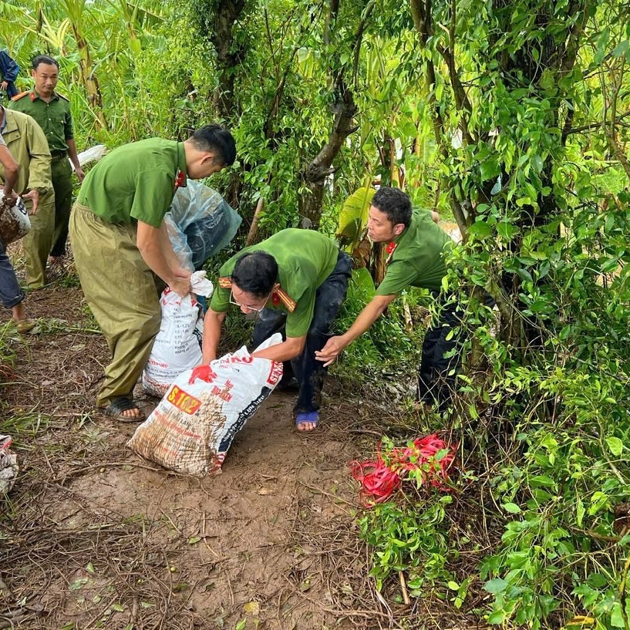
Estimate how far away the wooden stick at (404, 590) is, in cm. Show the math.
Opposite edges: (399, 570), (408, 605)
Physical size ≈ 12.7 cm
Size in pixels = √((408 − 399)² + (605 − 570)²) = 36 px
Focal length ≈ 620 px
Depth = focal length × physical size ÷ size in pixels = 620 × 12.7 ÷ 36 = 218.7 cm
